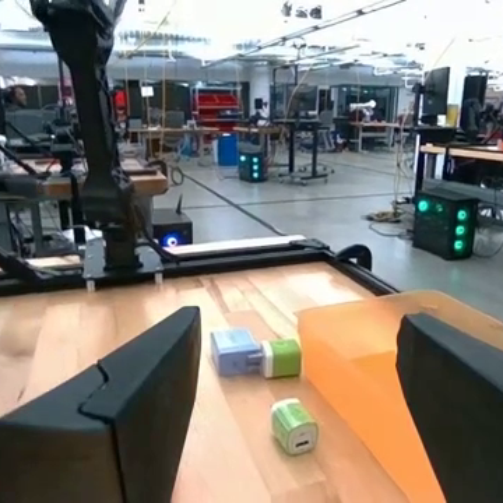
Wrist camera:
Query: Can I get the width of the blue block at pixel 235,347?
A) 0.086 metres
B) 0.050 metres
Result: B
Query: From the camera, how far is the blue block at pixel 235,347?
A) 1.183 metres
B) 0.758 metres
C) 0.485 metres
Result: C
